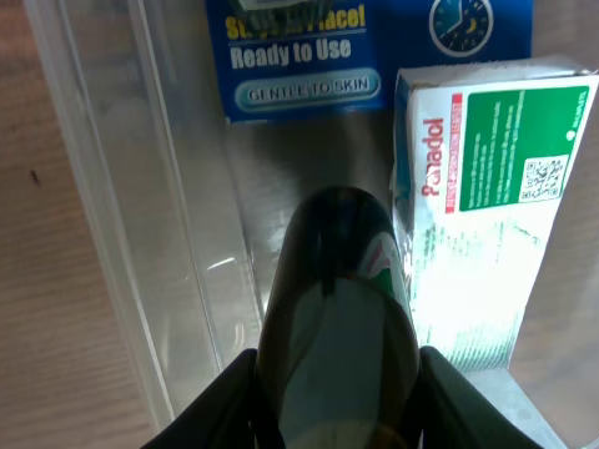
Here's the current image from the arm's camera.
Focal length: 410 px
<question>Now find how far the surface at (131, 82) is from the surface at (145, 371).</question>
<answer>roughly 121 millimetres</answer>
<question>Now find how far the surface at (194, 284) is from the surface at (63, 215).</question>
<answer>roughly 57 millimetres</answer>
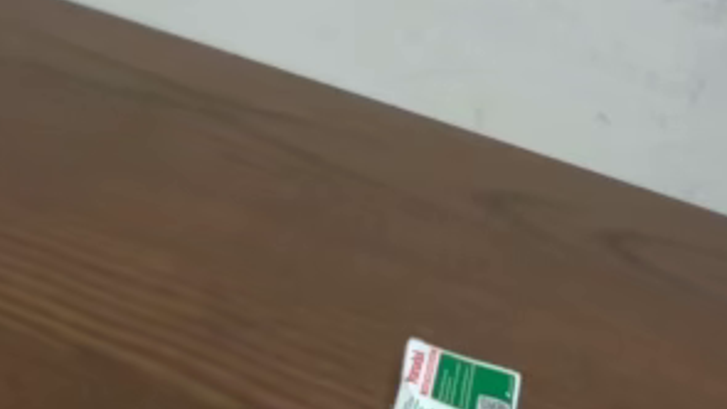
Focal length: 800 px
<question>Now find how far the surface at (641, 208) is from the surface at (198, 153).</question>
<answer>roughly 312 millimetres</answer>
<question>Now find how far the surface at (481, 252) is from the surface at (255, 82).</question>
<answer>roughly 236 millimetres</answer>
